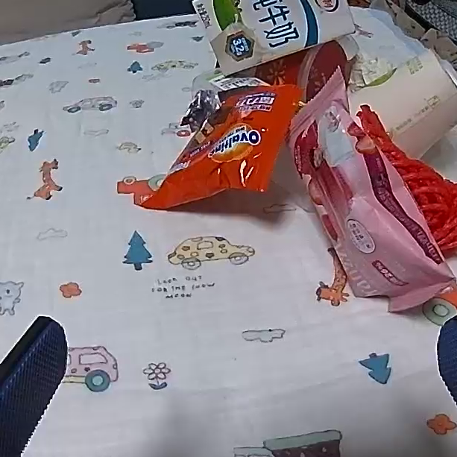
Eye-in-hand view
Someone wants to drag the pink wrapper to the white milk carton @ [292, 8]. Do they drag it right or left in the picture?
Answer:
Left.
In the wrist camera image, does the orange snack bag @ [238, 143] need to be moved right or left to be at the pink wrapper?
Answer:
Right.
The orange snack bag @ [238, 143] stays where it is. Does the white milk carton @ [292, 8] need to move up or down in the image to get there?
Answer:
Down.
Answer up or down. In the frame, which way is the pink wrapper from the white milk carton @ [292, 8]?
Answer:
Down.
